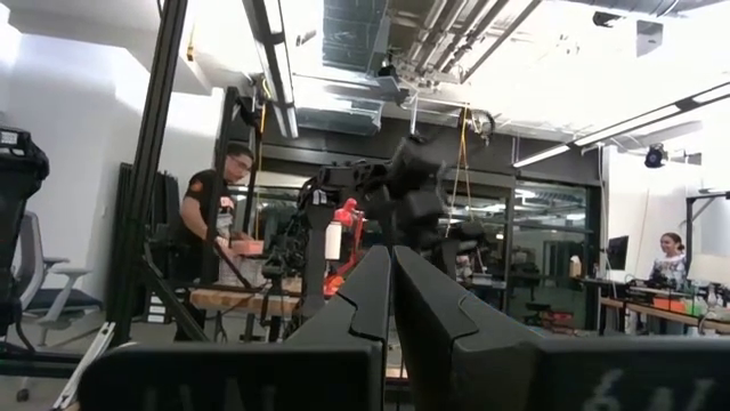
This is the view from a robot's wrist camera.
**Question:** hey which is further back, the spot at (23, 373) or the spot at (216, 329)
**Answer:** the spot at (216, 329)

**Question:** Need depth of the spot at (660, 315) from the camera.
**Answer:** 3.26 meters

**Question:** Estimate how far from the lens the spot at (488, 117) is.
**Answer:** 5.17 meters

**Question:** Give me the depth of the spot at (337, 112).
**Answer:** 5.24 meters

